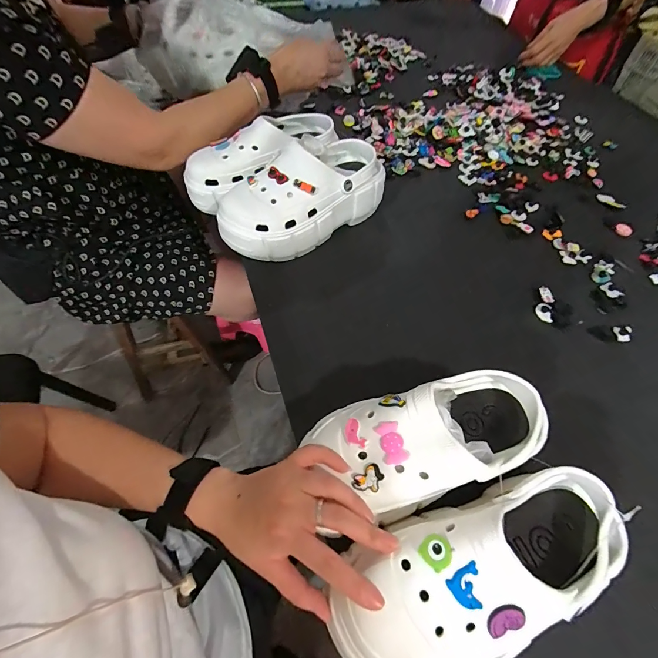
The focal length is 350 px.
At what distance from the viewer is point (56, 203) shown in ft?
2.016

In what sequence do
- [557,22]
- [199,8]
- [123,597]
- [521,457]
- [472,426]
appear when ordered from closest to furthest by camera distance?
[123,597]
[521,457]
[472,426]
[199,8]
[557,22]

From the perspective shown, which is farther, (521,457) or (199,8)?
(199,8)

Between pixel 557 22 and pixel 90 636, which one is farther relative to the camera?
pixel 557 22

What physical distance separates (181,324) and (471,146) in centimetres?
95.3

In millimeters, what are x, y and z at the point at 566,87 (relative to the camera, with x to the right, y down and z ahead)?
(598, -608, 879)

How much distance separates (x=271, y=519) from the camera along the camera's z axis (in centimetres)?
26.9

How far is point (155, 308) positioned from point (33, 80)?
1.409 feet

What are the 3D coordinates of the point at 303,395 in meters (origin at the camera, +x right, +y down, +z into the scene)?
(-0.031, 0.080, 0.421)

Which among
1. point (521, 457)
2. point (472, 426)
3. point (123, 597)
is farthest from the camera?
point (472, 426)

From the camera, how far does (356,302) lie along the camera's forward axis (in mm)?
489

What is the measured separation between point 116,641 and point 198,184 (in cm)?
53.3

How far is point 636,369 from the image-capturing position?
0.454m

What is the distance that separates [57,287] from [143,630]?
714 mm

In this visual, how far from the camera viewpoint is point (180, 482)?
313 millimetres

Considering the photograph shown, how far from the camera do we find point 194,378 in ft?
3.984

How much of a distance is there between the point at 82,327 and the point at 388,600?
4.859 feet

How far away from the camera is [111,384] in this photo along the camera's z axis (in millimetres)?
1262

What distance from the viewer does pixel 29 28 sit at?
431 millimetres

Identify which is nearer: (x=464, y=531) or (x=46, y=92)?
(x=464, y=531)

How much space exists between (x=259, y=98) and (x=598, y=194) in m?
0.637

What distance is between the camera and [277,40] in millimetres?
614

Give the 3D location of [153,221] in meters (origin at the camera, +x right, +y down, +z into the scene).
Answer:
(-0.387, -0.236, 0.768)
